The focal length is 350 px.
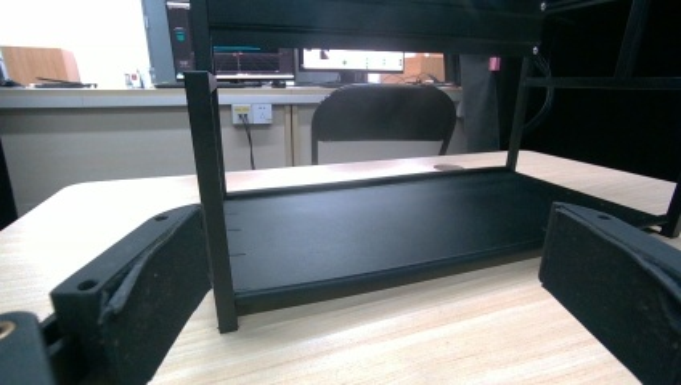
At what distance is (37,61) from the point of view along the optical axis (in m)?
2.875

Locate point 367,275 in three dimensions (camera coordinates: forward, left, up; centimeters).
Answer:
(22.5, -1.7, -5.3)

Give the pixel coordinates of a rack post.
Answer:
[209, 199]

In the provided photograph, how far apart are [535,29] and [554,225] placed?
1.344ft

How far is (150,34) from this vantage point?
305.4 centimetres

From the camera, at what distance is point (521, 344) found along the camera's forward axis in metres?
0.174

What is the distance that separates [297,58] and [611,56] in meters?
1.378

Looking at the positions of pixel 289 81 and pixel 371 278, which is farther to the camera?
pixel 289 81

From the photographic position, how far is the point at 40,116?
128.4 centimetres

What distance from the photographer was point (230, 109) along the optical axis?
150.8 cm

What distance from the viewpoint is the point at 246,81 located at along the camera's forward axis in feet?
6.025

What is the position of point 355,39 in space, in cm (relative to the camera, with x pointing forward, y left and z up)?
(34.7, -1.5, 15.3)

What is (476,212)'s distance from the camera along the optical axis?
344 millimetres

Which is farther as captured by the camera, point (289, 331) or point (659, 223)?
point (659, 223)

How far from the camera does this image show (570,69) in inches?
53.50

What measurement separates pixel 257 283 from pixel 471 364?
0.421 ft

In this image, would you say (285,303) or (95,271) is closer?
(95,271)

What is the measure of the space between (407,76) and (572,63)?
1.050 meters
